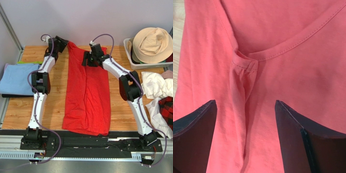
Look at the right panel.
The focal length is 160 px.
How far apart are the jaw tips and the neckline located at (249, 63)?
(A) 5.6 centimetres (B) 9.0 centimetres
(A)
